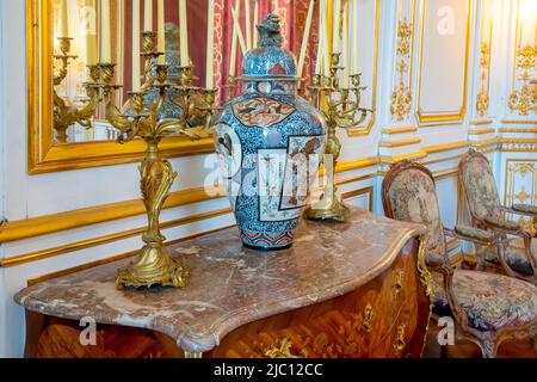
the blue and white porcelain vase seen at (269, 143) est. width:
0.3 m
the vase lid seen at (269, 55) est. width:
0.2 m
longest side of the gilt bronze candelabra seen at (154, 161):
0.6 m
